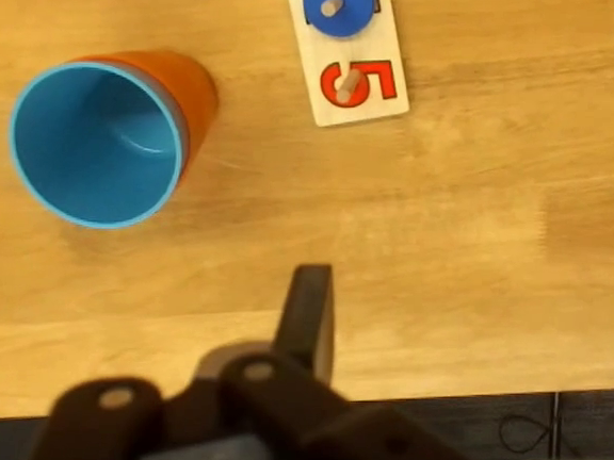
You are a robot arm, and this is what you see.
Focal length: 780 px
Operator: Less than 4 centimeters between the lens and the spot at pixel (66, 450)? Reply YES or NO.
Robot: NO
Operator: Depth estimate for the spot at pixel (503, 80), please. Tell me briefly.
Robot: That's 42.3 centimeters.
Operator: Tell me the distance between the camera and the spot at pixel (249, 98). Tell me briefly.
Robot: Estimated at 45.3 centimeters.
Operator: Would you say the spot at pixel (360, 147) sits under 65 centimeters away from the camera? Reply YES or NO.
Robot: YES
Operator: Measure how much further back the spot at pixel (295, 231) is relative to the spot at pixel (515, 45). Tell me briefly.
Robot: Something like 6.5 centimeters.
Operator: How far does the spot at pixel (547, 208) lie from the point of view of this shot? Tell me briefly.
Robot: About 44.6 centimeters.
